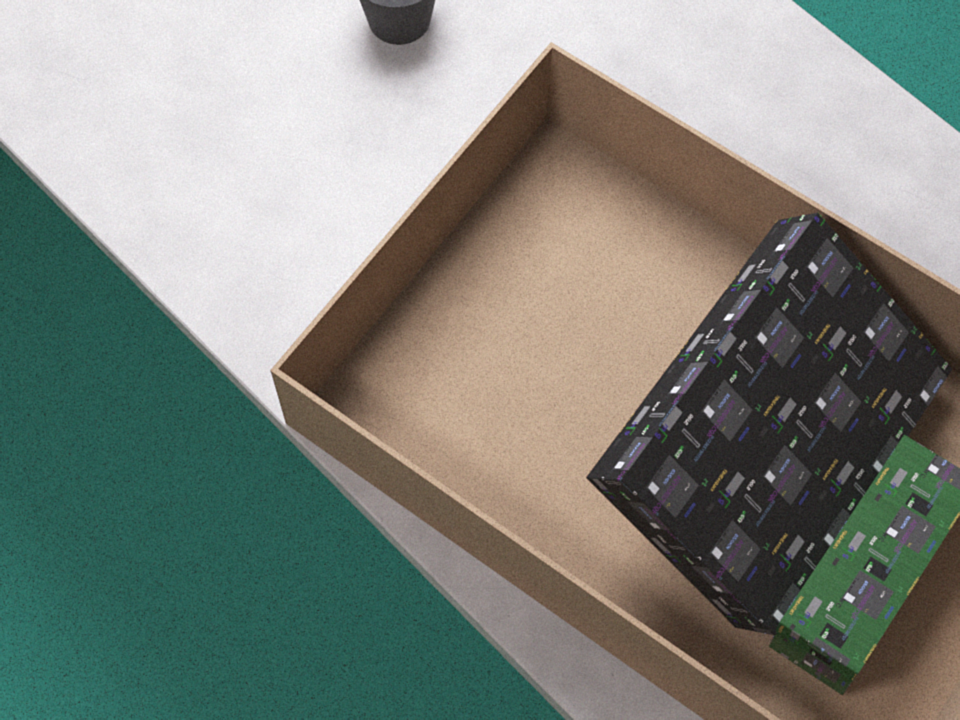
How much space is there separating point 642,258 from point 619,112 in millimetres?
136

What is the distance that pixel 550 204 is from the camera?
59.09 inches

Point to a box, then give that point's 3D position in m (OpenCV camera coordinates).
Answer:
[871,566], at (0.316, 0.167, 1.284)

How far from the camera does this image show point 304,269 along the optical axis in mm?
1475

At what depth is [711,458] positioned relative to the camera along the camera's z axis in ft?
4.161

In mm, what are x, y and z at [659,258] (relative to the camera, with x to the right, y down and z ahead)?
(167, -94, 1479)

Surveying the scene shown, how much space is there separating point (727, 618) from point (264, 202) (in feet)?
1.887

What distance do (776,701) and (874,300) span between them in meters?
0.346

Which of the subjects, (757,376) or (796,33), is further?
(796,33)

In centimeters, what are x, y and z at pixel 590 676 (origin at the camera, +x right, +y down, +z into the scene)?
(9.2, 26.3, 132.4)

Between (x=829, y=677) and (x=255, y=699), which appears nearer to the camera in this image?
(x=829, y=677)

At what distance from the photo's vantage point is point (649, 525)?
4.169 ft

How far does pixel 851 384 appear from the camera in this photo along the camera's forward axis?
133.5 centimetres

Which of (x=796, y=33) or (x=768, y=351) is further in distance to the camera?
(x=796, y=33)

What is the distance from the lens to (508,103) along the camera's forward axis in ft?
4.652

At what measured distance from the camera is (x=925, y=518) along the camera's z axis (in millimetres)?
1300

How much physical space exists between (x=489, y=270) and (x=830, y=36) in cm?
42.9

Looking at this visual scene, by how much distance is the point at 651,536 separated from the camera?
128.9cm
